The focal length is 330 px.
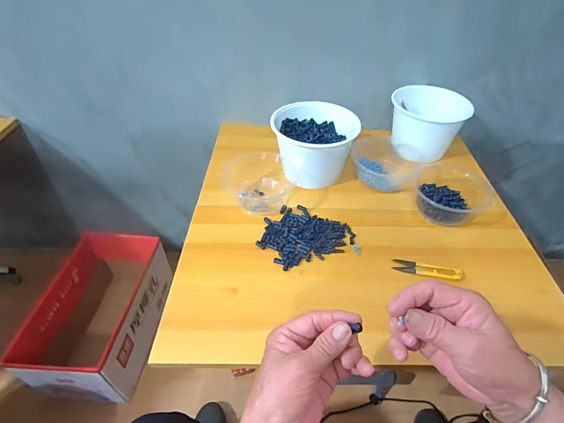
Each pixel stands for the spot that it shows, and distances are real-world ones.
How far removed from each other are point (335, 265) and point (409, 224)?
0.553 ft

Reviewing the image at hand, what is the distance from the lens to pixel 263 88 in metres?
0.737

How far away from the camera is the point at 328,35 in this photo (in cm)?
66.8

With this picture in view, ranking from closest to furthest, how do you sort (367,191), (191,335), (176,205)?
(191,335) → (367,191) → (176,205)

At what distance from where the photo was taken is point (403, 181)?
64.6 centimetres

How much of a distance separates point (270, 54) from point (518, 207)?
2.808 ft

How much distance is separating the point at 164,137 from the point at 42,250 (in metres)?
0.672

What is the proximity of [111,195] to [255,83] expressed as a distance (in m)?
0.532

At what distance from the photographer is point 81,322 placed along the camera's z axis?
0.918 m

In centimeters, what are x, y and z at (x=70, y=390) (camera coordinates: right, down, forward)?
(-48.0, 40.9, 76.7)

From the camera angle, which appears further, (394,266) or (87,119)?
(87,119)

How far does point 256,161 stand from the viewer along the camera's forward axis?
59.5 centimetres

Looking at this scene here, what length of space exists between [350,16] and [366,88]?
144mm

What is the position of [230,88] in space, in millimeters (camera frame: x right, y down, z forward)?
(-112, -268, 755)

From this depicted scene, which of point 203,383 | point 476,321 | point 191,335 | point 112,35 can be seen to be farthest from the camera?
point 203,383

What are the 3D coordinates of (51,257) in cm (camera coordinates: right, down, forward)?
(-77.5, 15.8, 116.5)

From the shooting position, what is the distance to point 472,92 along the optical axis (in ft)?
2.367

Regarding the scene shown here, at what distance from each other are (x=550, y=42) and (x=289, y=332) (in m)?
0.780

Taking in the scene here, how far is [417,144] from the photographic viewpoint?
2.209 ft

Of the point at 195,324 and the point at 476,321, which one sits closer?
the point at 476,321

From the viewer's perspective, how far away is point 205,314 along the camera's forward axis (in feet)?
1.515

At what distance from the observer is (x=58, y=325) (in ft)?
2.729

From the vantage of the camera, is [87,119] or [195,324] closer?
[195,324]
